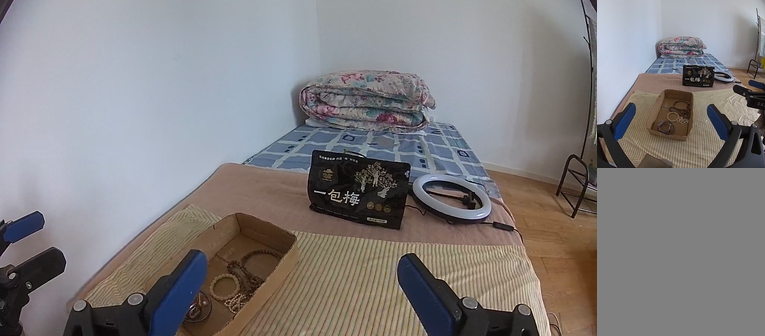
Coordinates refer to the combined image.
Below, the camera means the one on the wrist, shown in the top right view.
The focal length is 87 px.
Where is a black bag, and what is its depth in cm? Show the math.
Location: (698, 78)
Edges: (697, 86), (699, 65)
Size in pixels = sqrt((699 - 697)**2 + (86 - 65)**2) = 21 px
True size ~ 15.2 cm
Distance = focal length * true size / size in pixels = 87 * 15.2 / 21 = 63.0 cm
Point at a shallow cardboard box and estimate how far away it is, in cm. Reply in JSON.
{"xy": [655, 114], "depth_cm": 37.8}
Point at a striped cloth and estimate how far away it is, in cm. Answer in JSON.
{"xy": [698, 149], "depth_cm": 24.0}
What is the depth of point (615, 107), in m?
0.438
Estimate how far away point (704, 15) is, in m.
1.283
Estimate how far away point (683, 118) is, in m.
0.382
